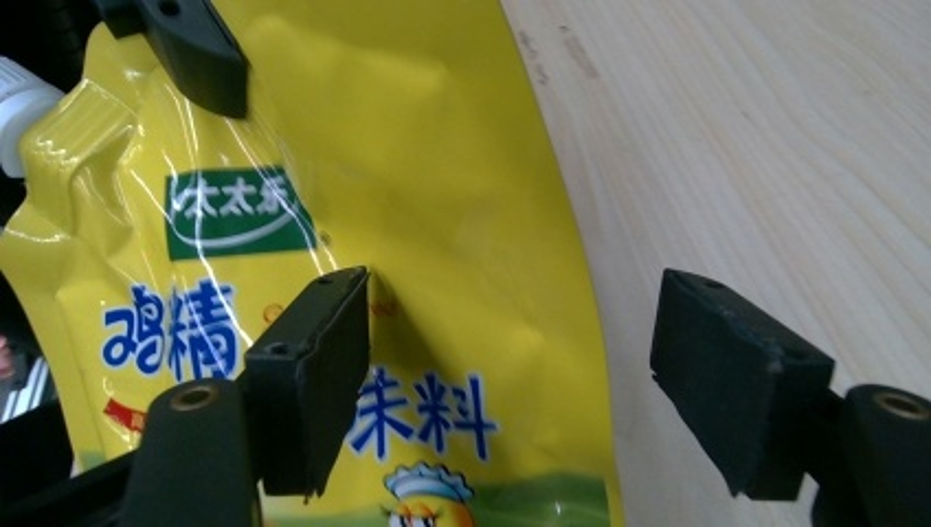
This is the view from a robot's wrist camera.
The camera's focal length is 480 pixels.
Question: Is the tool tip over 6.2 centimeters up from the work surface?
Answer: yep

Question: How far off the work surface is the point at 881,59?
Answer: ~0.0 centimeters

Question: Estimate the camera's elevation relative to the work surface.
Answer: ~19.0 centimeters

